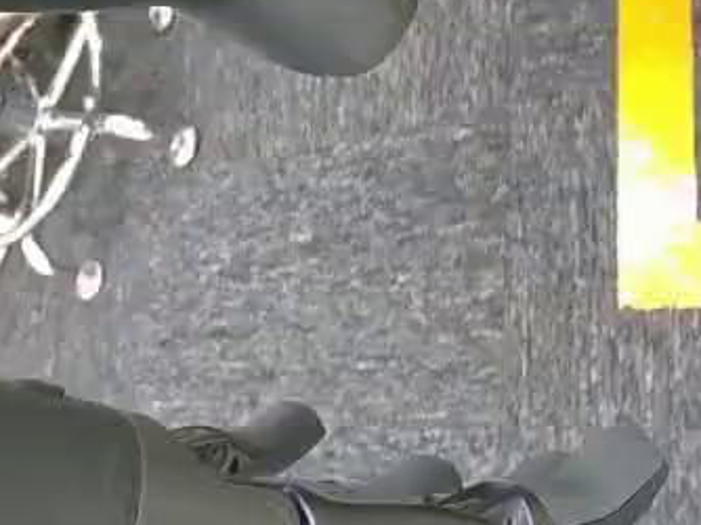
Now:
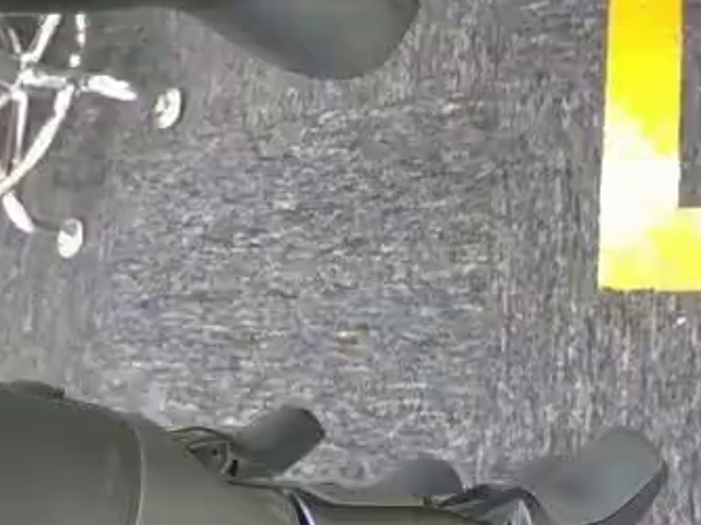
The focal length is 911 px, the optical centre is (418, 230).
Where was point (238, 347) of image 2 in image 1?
[257, 383]
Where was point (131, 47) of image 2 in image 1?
[146, 90]
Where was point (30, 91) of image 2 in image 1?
[47, 135]
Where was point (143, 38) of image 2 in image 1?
[158, 81]
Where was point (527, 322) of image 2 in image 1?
[548, 345]
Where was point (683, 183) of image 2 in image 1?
[700, 196]
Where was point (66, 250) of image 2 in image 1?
[85, 292]
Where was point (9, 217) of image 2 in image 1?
[29, 261]
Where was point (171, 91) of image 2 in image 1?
[185, 130]
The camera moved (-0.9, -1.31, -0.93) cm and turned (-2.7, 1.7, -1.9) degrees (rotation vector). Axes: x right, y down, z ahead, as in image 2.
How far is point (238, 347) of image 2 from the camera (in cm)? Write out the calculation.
Same point in image 1: (257, 383)
Lens distortion: small
Without the rotation = (257, 383) rotated by (2.7, -1.7, 1.9) degrees = (226, 334)
Shift in y = 334 − 347 = -13 px
Pixels from centre = 334 − 230 = 104 px
Depth = (focal length × move down − pixels from centre × move ahead) / shift = (911 × (-1.31) − 104 × (-0.93)) / (-13) = (-1193.41 − (-96.72)) / (-13) = -1096.69 / (-13) = 84.4 cm
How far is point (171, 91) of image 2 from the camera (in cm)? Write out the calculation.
Same point in image 1: (185, 130)
Lens distortion: small
Without the rotation = (185, 130) rotated by (2.7, -1.7, 1.9) degrees = (159, 77)
Shift in y = 77 − 91 = -14 px
Pixels from centre = 77 − 230 = -153 px
Depth = (focal length × move down − pixels from centre × move ahead) / shift = (911 × (-1.31) − (-153) × (-0.93)) / (-14) = (-1193.41 − 142.29) / (-14) = -1335.7 / (-14) = 95.4 cm
